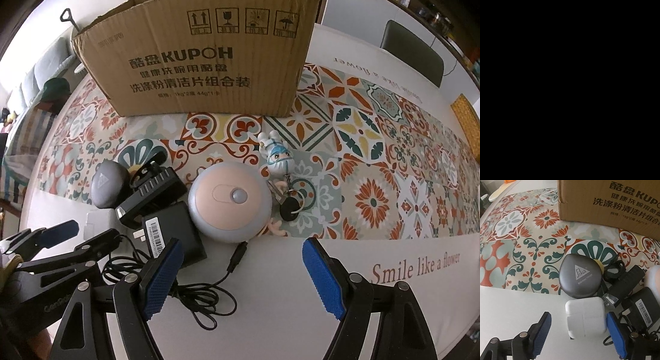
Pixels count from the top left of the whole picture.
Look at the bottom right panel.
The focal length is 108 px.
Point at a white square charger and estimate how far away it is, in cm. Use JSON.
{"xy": [585, 319], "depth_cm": 11.1}
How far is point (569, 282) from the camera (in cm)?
12.2
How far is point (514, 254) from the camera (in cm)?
15.0
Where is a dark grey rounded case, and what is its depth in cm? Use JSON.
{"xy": [580, 279], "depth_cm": 12.1}
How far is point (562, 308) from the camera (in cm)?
13.9
